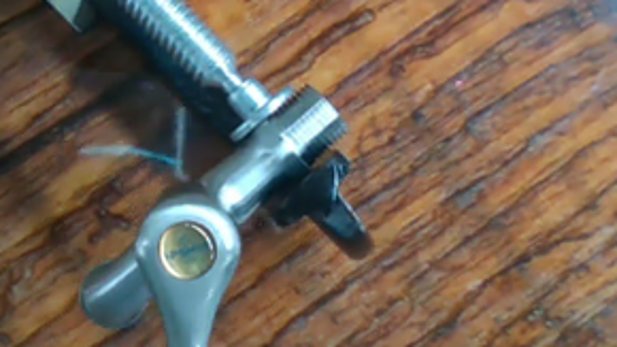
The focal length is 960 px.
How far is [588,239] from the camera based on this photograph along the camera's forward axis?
0.432 meters

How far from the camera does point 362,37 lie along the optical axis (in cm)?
42.3

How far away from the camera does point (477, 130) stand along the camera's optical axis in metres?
0.427

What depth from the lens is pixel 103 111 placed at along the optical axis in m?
0.412

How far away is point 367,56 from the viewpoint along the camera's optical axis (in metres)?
0.423

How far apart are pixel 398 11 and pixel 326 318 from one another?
13.7 centimetres

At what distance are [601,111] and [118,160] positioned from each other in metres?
0.210

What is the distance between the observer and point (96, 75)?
41.1cm

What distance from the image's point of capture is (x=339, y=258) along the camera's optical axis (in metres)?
0.422

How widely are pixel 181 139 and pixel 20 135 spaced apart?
2.78 inches

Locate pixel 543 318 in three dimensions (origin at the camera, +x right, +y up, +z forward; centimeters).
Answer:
(10.0, -6.2, 43.0)

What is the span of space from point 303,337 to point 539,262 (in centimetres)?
10.7

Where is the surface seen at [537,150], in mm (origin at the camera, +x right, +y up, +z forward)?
(98, 11, 430)

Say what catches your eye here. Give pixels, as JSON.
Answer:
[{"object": "water tap", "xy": [184, 248]}]

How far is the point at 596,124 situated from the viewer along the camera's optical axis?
43.2cm
